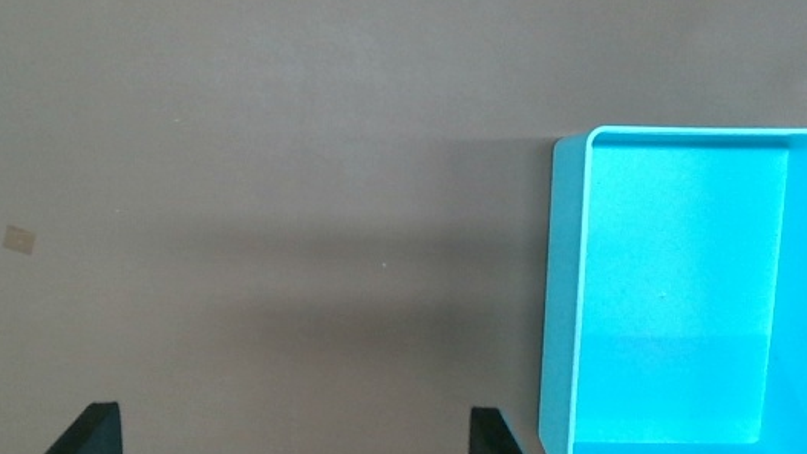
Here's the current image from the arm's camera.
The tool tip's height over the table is 40.5 centimetres.
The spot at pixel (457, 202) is 0.0 centimetres above the table.
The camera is 56.1 centimetres above the table.
